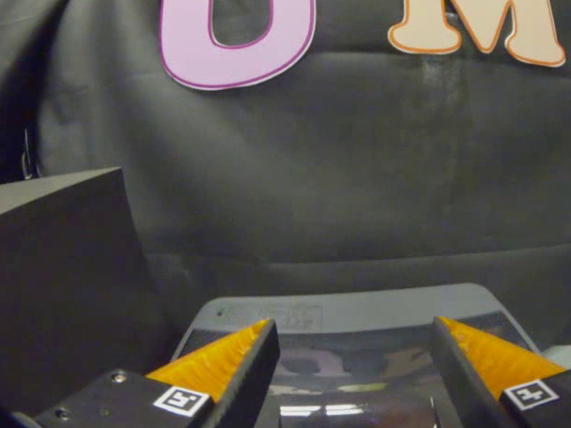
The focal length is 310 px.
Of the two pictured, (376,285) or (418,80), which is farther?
(376,285)

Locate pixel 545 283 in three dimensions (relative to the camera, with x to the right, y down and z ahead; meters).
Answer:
(0.413, 0.143, 0.360)

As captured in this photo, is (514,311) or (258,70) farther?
(514,311)

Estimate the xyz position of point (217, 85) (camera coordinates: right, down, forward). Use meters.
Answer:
(-0.085, -0.162, 0.317)

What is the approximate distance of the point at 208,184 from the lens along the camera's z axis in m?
0.362

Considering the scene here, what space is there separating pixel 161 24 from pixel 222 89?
0.148m

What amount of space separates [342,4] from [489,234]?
383 millimetres

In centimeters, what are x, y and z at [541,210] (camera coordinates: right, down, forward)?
(35.0, -0.1, 31.9)

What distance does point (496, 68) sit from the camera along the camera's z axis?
26.2cm

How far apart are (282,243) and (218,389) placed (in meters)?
0.295

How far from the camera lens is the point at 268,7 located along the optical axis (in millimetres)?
276

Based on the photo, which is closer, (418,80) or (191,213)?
(418,80)

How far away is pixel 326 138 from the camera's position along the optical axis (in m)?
0.324

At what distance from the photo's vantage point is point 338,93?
0.999 feet

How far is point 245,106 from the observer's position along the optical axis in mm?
323

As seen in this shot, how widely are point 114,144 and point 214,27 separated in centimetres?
21.0

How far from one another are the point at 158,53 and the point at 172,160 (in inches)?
6.21

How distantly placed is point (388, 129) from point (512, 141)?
0.165 m

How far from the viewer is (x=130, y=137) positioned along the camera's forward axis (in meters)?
0.355

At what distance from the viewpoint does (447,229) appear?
34.8cm

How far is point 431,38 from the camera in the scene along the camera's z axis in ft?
0.856
